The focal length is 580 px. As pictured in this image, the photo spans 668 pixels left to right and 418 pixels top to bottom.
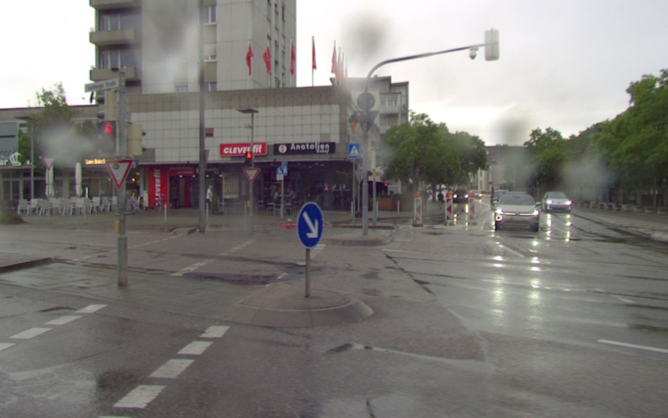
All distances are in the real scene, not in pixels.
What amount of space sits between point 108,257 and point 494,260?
951 cm

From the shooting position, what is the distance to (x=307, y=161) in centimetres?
3637

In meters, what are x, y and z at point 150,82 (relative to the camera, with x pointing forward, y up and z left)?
(46.77, 10.24, 15.36)

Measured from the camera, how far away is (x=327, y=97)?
119ft

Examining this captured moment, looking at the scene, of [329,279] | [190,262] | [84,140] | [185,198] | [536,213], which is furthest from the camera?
[185,198]

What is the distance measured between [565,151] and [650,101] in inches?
1088

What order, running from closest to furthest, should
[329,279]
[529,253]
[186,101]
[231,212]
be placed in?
[329,279] < [529,253] < [231,212] < [186,101]

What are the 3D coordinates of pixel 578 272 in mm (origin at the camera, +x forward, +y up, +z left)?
(11622, -1205, -4771)

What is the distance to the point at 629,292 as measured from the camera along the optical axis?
9.46m

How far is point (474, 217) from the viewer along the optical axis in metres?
28.6

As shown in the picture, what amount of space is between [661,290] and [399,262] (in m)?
5.14

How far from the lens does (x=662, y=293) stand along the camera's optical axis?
9.42 m

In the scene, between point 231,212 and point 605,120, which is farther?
point 605,120

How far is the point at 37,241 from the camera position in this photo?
19260 mm

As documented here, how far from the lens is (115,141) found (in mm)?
41344

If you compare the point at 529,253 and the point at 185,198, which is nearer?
the point at 529,253

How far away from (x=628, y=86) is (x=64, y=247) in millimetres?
55718

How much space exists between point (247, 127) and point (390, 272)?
77.8 feet

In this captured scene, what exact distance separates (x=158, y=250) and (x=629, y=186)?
80.3 meters

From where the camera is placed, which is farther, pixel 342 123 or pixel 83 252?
pixel 342 123

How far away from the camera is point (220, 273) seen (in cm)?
1147

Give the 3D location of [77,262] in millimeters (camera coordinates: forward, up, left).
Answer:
(13290, -1227, 6086)

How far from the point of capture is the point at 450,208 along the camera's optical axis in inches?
1076
